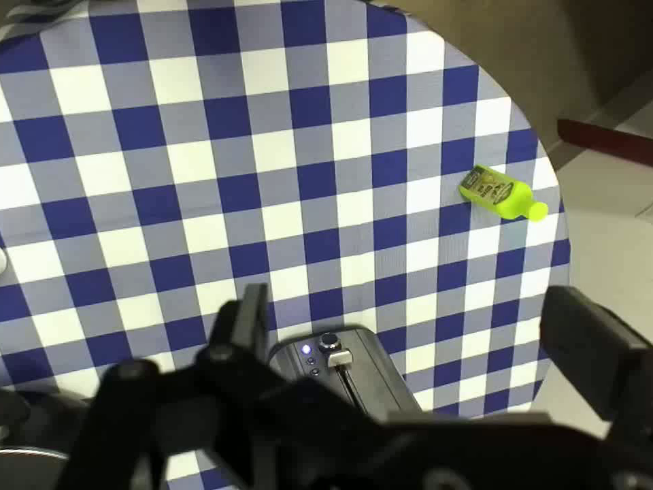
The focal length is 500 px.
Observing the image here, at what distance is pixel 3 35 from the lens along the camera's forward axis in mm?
467

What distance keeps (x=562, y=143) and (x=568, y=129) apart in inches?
1.72

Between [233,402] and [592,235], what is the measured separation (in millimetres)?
1256

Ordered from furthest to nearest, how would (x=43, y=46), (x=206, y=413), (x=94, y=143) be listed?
(x=94, y=143)
(x=43, y=46)
(x=206, y=413)

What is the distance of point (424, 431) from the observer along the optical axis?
91 mm

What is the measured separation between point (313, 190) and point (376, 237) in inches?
4.06

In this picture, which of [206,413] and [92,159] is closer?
[206,413]

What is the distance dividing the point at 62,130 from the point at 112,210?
90mm

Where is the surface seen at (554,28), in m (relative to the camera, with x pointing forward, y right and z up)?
(1.427, 0.638, 0.606)

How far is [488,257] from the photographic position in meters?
0.668

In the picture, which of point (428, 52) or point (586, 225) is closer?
point (428, 52)

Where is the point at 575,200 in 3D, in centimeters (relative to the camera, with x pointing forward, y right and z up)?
(129.9, 63.4, 11.4)

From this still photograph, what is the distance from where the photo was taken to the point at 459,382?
74.3cm

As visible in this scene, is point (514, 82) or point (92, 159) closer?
point (92, 159)

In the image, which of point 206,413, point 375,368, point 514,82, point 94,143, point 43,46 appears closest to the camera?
point 206,413

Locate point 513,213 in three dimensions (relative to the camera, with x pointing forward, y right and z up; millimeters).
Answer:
(525, 193, 33)

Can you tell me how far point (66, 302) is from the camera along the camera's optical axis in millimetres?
533

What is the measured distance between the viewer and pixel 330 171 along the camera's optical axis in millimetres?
560

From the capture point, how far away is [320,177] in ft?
1.833

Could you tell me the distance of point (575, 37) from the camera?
1456mm

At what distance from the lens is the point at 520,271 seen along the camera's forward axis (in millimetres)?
693

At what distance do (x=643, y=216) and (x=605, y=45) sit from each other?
64.1 centimetres

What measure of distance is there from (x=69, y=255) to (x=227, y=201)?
17.4 cm
